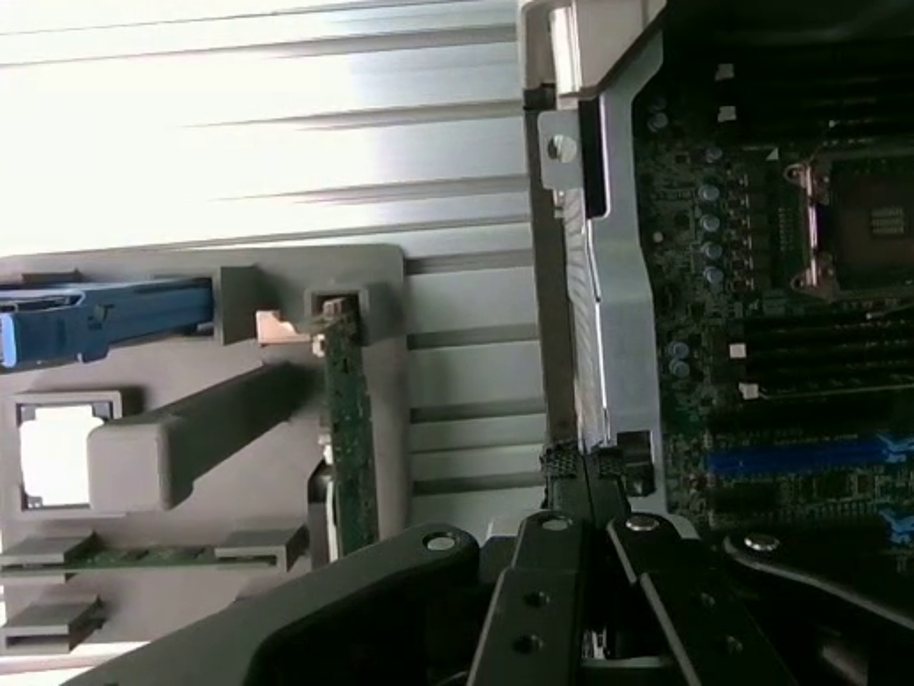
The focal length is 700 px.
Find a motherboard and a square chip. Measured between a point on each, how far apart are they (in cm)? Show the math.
Motherboard: at (877, 243), depth ~ 35.2 cm
Square chip: at (886, 209), depth ~ 35.2 cm
Difference in the image plane ~ 1.8 cm
Depth difference = 35.2 - 35.2 = 0.0 cm
Distance = sqrt(difference in the image plane**2 + depth difference**2) = sqrt(1.8**2 + 0.0**2) = 1.8 cm
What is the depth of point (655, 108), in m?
0.348
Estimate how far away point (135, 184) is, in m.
0.369
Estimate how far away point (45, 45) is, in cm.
36.6
